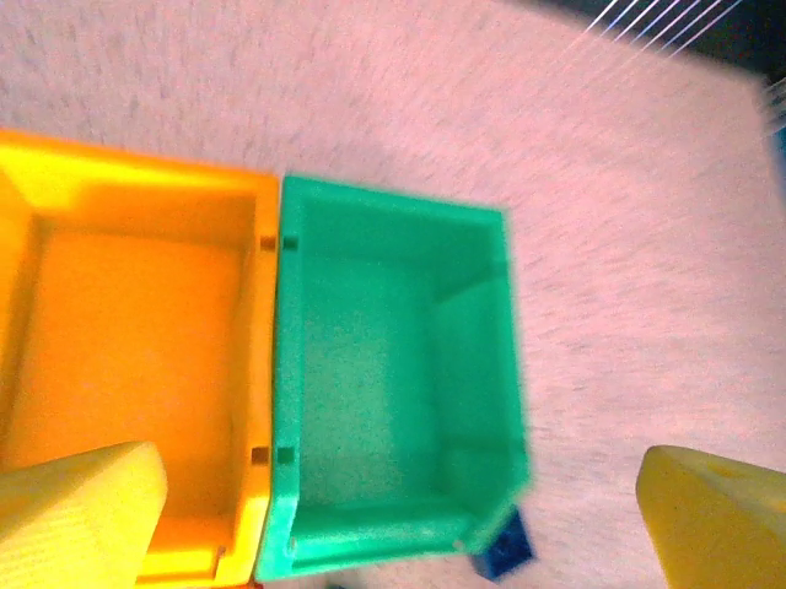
**Question:** How far do I shift left or right to line up with the green bin near column 393, row 219 (cm)?
**Answer:** left by 0.4 centimetres

**Question:** Along the approach direction, how far is the green bin near column 393, row 219 past the fingertips?
1: 17.1 centimetres
2: 30.9 centimetres
**Answer:** 1: 17.1 centimetres

